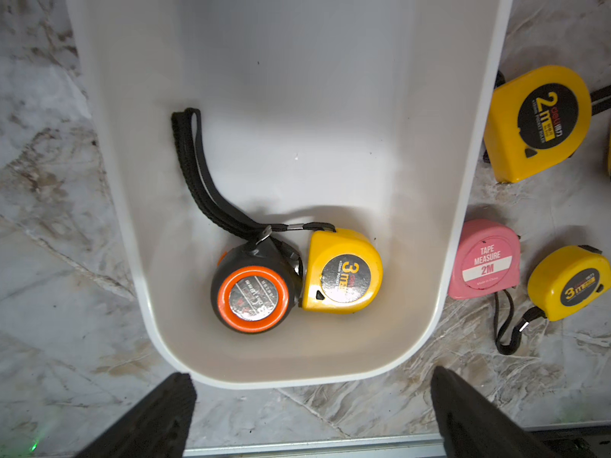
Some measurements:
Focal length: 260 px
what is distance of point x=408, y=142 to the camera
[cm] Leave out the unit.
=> 17.0
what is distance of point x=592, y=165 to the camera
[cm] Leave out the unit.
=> 20.0
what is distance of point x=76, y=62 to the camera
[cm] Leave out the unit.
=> 15.0
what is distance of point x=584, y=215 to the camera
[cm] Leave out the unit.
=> 21.5
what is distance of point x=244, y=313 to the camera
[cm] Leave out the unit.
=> 16.6
